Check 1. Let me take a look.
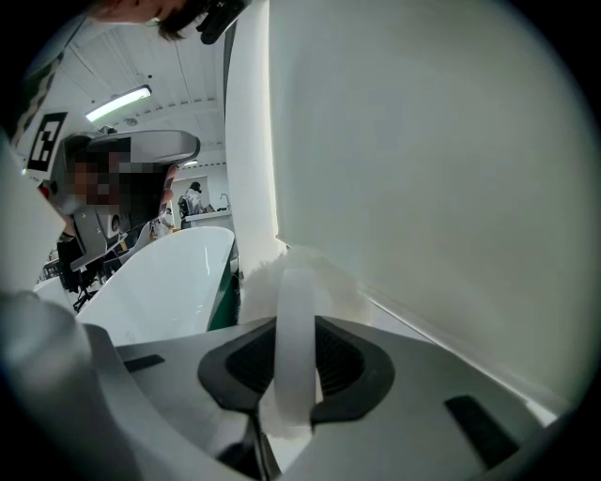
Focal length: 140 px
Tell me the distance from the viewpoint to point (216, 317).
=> 37 cm
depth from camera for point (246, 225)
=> 53 cm
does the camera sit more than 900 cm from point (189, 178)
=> No
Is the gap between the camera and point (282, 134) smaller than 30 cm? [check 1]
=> No
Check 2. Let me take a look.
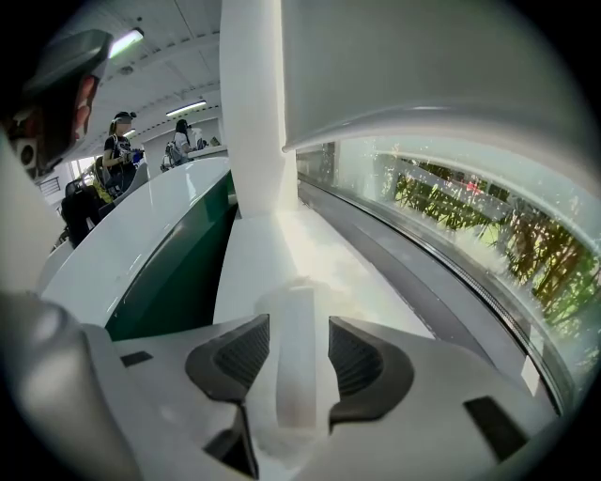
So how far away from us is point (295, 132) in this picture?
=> 28 cm
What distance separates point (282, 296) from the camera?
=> 22 cm
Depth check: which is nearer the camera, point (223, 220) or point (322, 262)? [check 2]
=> Point (322, 262)
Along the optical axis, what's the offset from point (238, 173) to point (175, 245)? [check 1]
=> 28 cm
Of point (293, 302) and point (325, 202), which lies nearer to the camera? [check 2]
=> Point (293, 302)
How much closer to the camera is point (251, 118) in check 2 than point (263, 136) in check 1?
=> 15 cm
